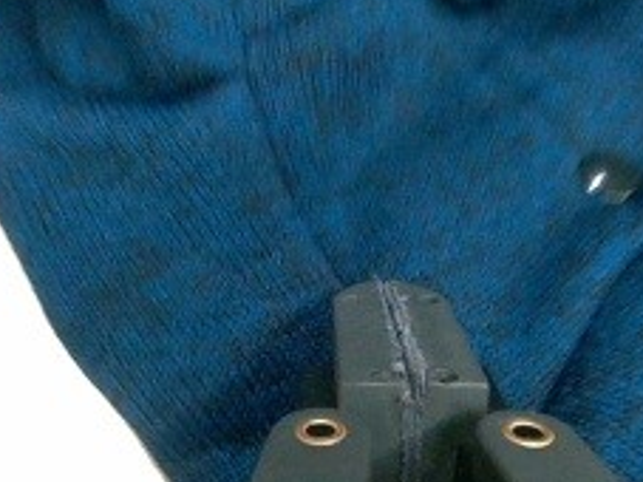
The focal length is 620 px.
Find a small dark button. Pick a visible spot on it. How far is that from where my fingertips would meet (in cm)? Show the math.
Where the fingertips would meet: pixel (383, 335), depth ≈ 11.4 cm
Small dark button: pixel (607, 174), depth ≈ 13.1 cm
Ahead = object depth − fingertip depth = 13.1 − 11.4 = 1.7 cm
Right of the fingertips ≈ 4.9 cm
Down from the fingertips ≈ -3.3 cm
Total distance = √(ahead² + right² + down²) = √(1.7² + 4.9² + (-3.3)²) = 6.1 cm
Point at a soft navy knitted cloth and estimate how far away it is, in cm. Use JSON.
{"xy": [262, 129], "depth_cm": 12.1}
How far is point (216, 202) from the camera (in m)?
0.110
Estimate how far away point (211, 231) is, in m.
0.108
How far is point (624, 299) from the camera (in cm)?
11.2
